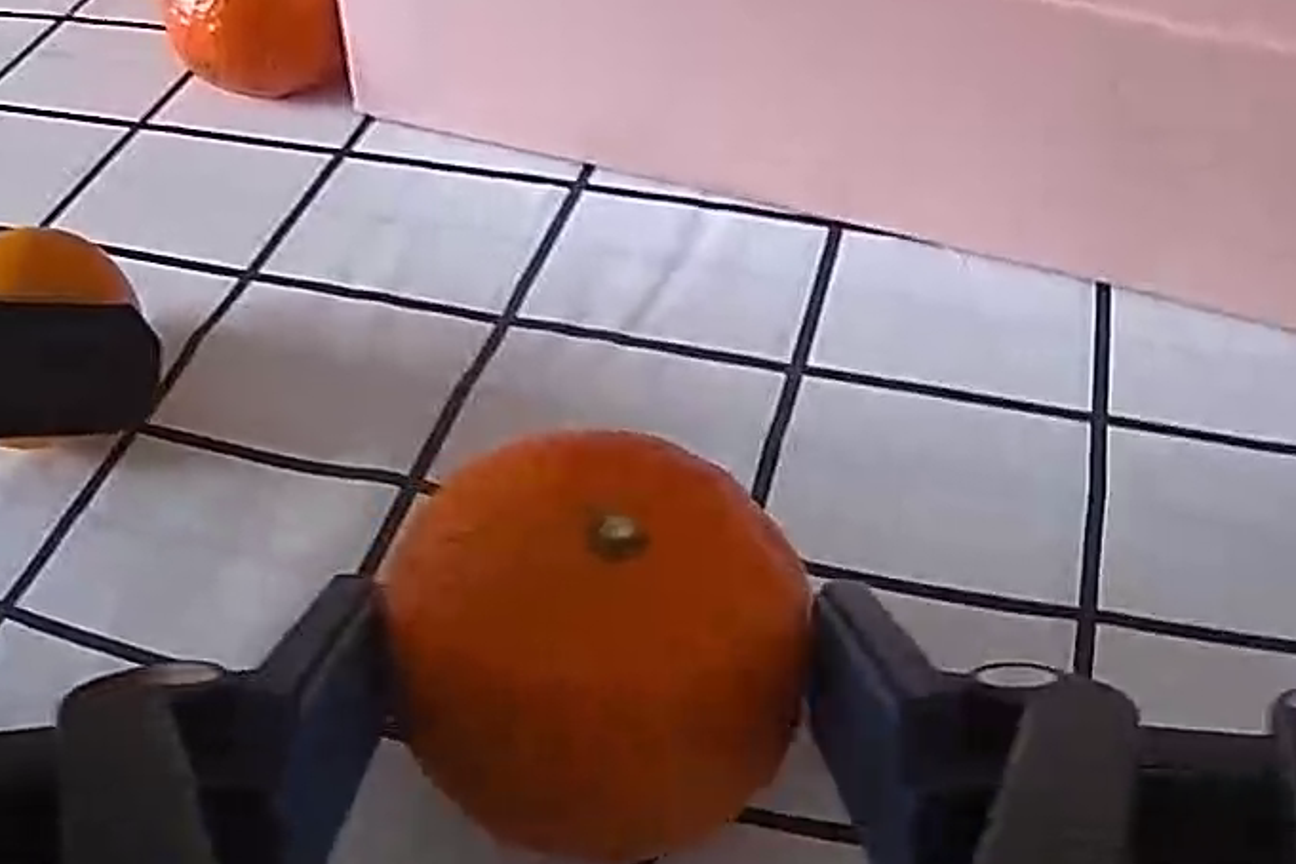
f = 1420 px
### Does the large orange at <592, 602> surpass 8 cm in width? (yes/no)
No.

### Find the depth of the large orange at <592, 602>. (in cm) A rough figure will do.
12 cm.

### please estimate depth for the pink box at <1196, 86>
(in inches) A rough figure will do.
8 in, roughly.

